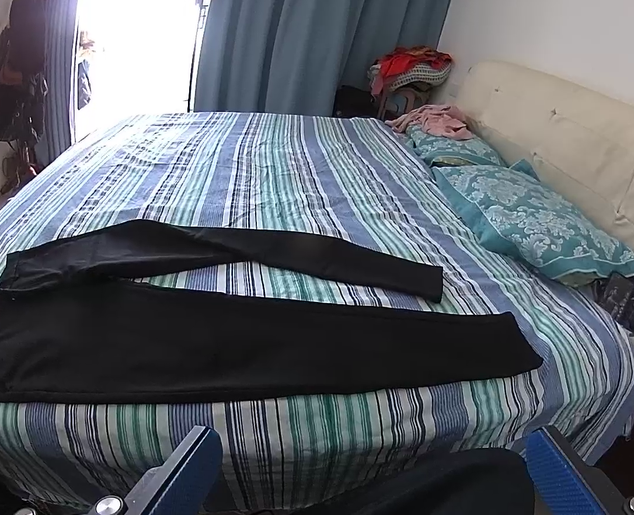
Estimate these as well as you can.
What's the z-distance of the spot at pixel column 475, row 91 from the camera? roughly 158.7 centimetres
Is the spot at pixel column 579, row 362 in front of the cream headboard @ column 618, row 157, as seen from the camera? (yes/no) yes
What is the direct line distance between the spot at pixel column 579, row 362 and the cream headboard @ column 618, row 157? roughly 76.5 centimetres
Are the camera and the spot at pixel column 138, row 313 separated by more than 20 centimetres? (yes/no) yes
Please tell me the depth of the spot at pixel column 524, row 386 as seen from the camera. roughly 45.4 centimetres
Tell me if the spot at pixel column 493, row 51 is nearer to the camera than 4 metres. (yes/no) yes
